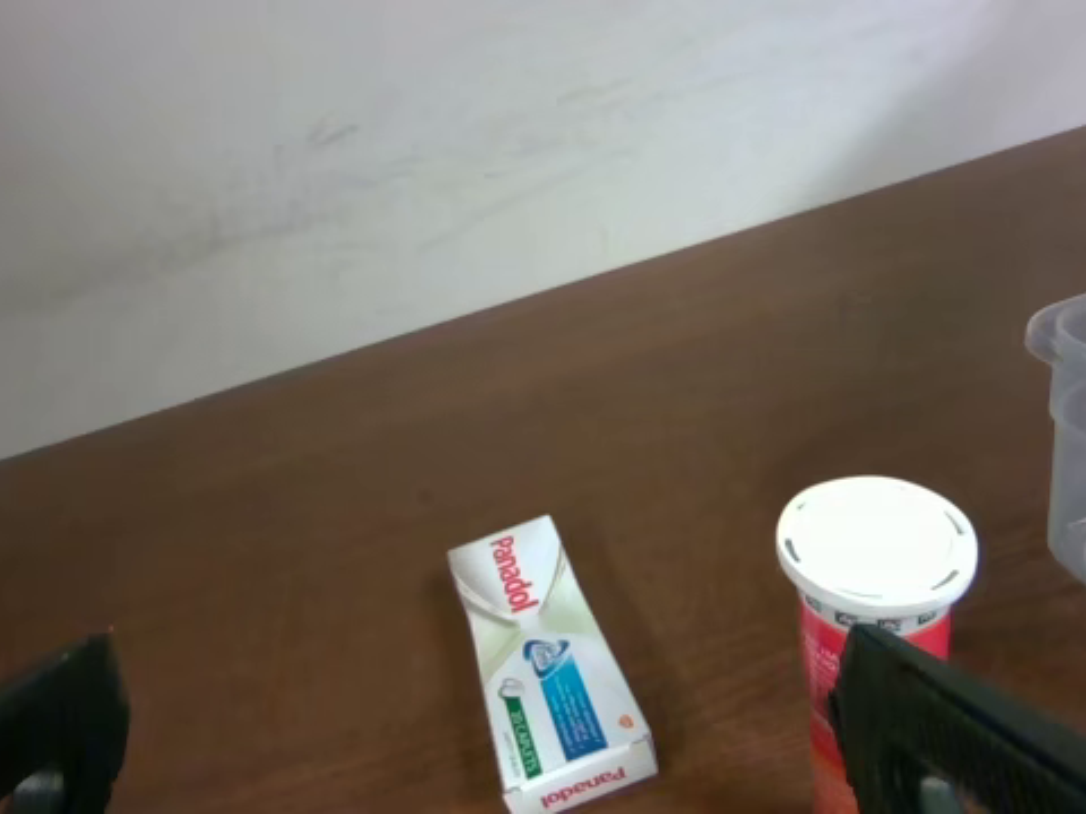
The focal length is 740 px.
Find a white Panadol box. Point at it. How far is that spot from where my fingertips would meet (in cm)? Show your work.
Where the fingertips would meet: at (479, 668), depth ≈ 9.5 cm
White Panadol box: at (566, 722), depth ≈ 24.9 cm
Ahead = object depth − fingertip depth = 24.9 − 9.5 = 15.4 cm
Right of the fingertips ≈ 2.8 cm
Down from the fingertips ≈ 7.3 cm
Distance = √(ahead² + right² + down²) = √(15.4² + 2.8² + 7.3²) = 17.3 cm
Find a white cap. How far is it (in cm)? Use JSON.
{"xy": [874, 534], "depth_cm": 14.5}
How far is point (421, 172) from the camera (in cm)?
57.1
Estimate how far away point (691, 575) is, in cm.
32.4
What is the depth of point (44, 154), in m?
0.537
